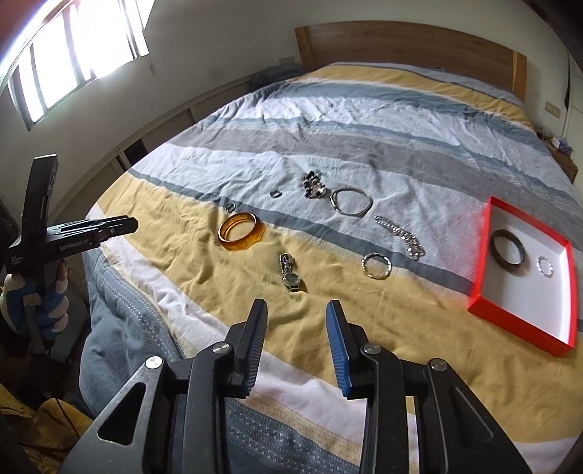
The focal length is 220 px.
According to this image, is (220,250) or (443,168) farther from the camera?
(443,168)

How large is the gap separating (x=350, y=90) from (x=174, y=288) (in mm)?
1144

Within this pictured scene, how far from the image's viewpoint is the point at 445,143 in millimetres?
456

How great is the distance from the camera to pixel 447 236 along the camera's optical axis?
10.94 inches

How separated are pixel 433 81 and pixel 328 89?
25.92 inches

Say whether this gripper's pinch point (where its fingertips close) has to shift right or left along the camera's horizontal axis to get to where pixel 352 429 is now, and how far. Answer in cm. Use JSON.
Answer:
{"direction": "right", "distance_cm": 5.0}

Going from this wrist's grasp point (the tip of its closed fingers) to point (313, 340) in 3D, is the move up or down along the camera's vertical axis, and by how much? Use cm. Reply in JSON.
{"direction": "down", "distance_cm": 6.3}

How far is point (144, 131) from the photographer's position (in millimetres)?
1106

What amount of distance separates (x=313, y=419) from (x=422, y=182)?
407 millimetres

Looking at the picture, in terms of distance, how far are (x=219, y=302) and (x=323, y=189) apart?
0.822 ft

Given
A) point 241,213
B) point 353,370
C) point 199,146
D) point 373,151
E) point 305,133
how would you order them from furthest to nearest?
point 199,146 > point 305,133 > point 373,151 > point 241,213 > point 353,370

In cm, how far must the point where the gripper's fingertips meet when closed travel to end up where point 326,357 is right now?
12.4

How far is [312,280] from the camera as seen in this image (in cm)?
28.1

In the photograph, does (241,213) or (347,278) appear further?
(241,213)

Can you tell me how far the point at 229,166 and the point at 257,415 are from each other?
0.525 m

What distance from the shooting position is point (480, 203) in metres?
0.300

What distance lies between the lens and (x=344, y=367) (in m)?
0.065

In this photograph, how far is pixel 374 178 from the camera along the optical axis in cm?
38.7

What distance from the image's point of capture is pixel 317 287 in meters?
0.273

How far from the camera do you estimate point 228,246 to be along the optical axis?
0.344 m

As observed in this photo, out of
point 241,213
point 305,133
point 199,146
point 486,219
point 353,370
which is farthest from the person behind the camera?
point 199,146

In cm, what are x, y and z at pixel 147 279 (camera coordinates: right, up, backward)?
(-26.1, -5.3, -32.9)

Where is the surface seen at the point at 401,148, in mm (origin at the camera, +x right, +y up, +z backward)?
(249, 240, -457)

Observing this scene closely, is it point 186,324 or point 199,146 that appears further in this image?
point 199,146

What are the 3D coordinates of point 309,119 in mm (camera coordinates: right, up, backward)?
(42, 429, -659)

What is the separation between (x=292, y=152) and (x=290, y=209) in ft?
0.713

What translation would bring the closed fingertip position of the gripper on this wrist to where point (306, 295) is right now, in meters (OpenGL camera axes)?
(0.011, -0.019, -0.136)
